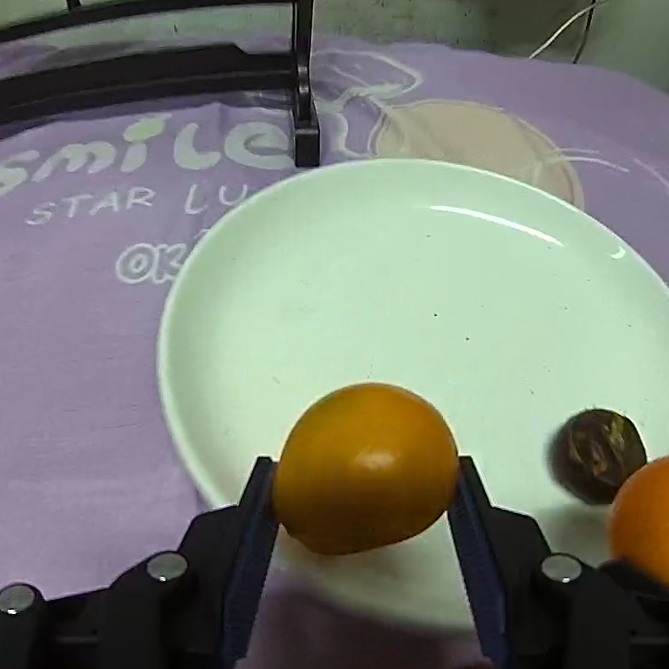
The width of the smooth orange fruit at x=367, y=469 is 0.04 m.
